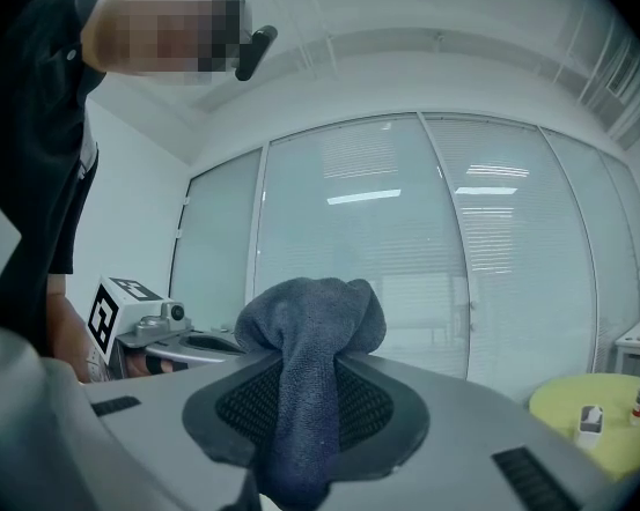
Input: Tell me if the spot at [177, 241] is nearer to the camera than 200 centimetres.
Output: yes
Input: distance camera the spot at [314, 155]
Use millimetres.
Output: 1031 millimetres
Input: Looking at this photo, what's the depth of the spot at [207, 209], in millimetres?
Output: 1220 millimetres
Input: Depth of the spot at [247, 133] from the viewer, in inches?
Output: 51 inches
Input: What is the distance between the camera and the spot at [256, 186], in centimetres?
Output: 109 centimetres
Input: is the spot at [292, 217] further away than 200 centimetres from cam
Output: no
